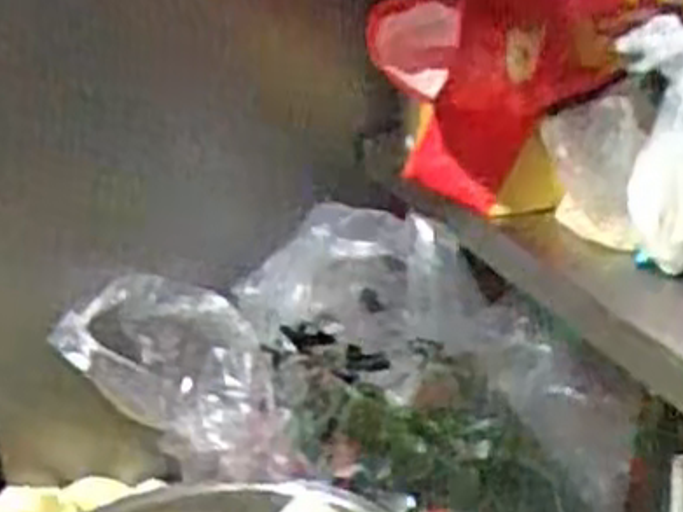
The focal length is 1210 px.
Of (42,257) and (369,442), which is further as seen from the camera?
(42,257)

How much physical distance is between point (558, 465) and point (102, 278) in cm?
41.2

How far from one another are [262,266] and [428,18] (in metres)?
0.229

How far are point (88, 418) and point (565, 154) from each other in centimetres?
43.2

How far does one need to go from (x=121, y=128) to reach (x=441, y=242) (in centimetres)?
27.1

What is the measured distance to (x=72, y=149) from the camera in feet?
3.249

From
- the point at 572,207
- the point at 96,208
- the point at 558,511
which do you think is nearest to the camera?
the point at 572,207

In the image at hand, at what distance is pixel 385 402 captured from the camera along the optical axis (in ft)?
2.896

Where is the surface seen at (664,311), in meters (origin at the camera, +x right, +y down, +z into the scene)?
(0.198, 0.034, 0.724)

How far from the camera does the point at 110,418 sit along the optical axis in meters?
0.958

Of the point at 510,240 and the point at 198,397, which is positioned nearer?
the point at 510,240

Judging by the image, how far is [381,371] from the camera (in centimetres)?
82.7

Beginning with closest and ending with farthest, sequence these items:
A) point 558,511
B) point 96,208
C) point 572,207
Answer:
1. point 572,207
2. point 558,511
3. point 96,208

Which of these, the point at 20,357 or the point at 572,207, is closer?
the point at 572,207

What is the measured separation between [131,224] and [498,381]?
0.322 m

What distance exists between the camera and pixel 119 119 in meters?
0.949

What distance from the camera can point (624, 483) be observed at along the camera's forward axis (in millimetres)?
884

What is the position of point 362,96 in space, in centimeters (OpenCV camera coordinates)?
(1.7, -12.0, 92.4)

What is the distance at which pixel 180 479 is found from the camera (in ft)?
3.161

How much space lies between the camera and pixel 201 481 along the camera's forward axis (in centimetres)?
93.8

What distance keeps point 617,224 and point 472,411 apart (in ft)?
0.629

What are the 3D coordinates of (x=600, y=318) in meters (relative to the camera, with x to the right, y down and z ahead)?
(0.175, 0.043, 0.806)

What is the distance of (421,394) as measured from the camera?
0.869 meters
